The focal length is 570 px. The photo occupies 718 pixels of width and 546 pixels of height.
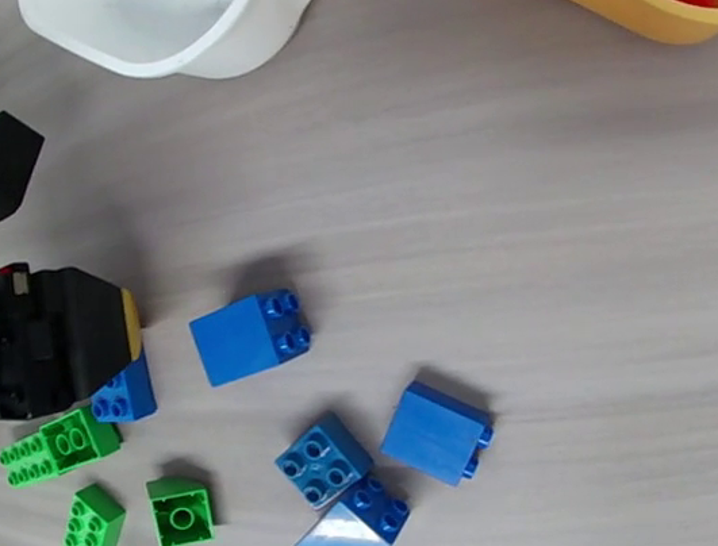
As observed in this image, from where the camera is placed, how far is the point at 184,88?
27.7 centimetres

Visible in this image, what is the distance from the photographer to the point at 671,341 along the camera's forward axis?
0.210 metres

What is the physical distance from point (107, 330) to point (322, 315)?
0.329 feet

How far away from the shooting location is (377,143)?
247mm

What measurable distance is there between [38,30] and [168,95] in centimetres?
8.1

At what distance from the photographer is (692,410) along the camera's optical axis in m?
0.208

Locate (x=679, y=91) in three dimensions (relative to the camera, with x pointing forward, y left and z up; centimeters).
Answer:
(20.1, -13.7, 7.9)

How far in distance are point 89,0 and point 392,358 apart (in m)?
0.256

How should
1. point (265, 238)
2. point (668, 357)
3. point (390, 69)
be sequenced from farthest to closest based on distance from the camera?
point (265, 238) → point (390, 69) → point (668, 357)

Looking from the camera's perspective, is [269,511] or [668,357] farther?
[269,511]

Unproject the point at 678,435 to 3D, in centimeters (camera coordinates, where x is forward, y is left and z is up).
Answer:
(21.1, -14.1, -6.6)

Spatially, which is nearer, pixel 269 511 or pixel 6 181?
pixel 6 181

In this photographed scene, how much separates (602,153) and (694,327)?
81 millimetres

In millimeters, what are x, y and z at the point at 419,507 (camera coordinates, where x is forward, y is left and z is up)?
(252, -30, -109)

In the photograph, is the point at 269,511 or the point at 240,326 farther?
the point at 269,511

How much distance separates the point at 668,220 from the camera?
0.682ft

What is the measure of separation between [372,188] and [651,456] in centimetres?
17.1

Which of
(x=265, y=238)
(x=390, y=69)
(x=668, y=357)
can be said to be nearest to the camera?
(x=668, y=357)

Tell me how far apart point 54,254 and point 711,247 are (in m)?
0.354

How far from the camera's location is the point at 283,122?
0.260 m

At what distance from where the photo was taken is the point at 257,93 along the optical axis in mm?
264

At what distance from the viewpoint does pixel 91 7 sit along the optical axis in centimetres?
26.8

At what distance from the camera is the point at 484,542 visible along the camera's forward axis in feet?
0.795
